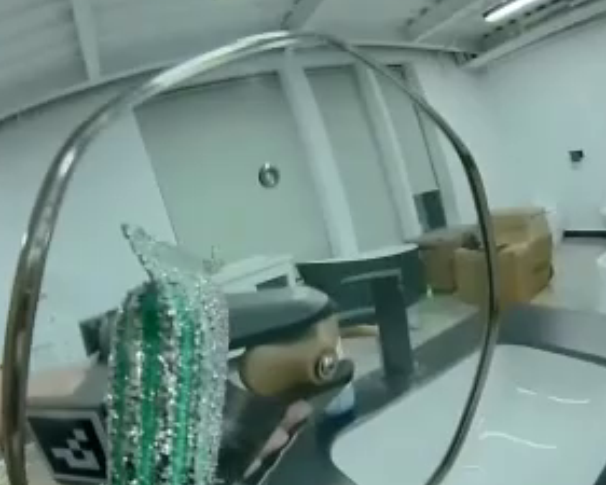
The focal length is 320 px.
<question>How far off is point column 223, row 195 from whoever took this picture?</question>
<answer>I'd estimate 10.3 ft.</answer>
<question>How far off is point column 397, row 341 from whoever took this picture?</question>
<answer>I'd estimate 1.8 ft.</answer>
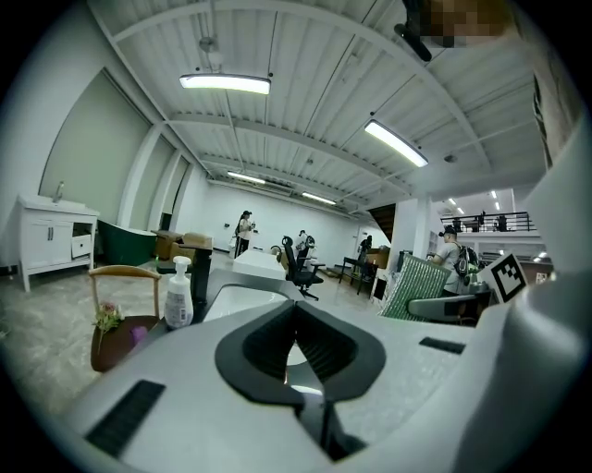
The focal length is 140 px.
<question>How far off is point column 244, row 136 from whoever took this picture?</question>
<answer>I'd estimate 8.4 ft.</answer>
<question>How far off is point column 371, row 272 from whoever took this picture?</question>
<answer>I'd estimate 12.3 ft.</answer>
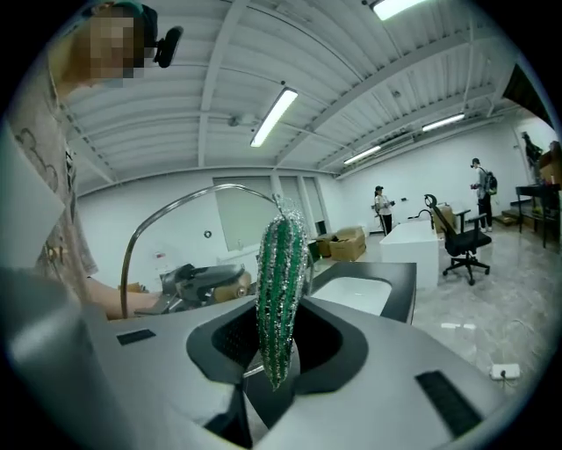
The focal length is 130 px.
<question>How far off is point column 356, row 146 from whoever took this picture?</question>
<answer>I'd estimate 10.2 ft.</answer>
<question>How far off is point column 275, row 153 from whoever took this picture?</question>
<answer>I'd estimate 10.4 ft.</answer>
